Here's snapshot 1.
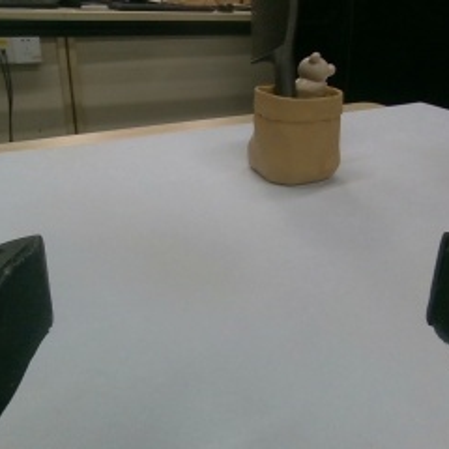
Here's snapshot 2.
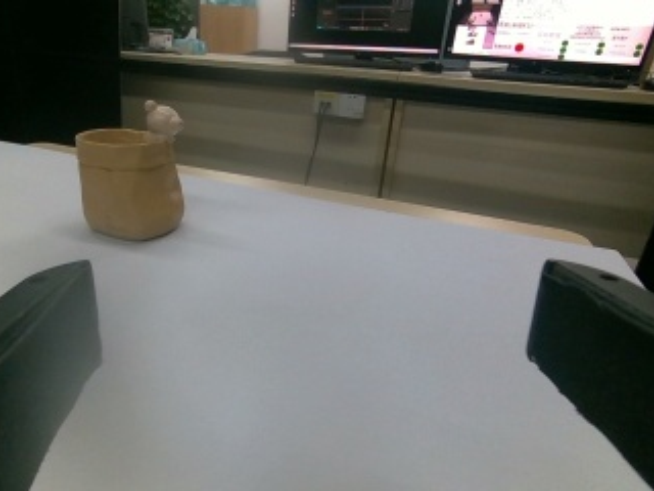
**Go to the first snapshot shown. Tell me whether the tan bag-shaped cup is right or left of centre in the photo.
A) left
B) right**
B) right

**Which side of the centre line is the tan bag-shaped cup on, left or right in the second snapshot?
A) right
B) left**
B) left

